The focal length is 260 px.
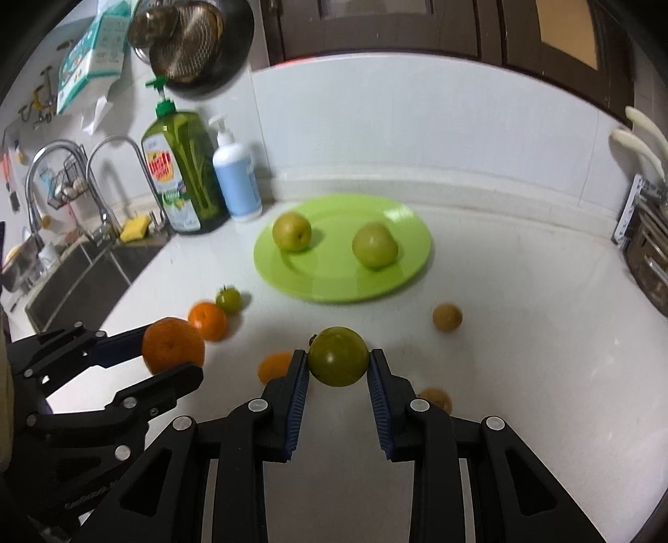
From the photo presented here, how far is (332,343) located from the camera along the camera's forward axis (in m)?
0.110

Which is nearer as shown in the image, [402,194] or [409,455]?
[409,455]

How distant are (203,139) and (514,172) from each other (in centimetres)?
50.9

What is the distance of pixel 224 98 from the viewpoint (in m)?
0.329

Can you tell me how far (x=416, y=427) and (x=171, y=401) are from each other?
0.111 meters

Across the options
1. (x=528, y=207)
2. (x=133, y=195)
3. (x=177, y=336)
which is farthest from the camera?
(x=133, y=195)

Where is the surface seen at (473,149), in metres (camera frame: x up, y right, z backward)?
(0.215, 0.212, -0.320)

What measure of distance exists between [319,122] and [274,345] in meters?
0.336

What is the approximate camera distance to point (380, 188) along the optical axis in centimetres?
39.7

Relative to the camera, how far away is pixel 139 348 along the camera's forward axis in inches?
4.97

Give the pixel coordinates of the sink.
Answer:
(84,272)

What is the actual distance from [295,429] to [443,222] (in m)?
0.360

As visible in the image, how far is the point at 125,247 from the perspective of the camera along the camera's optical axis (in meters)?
0.484

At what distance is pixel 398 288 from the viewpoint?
0.270 meters

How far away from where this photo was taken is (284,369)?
0.185 m

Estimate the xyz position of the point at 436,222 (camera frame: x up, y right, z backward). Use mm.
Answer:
(96, 148, -356)

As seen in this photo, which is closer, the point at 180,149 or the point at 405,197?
the point at 180,149

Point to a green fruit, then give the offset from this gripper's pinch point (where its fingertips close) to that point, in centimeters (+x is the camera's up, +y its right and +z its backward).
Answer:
[338, 356], offset (0.7, 0.0, 2.2)

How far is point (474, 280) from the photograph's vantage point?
0.876 ft
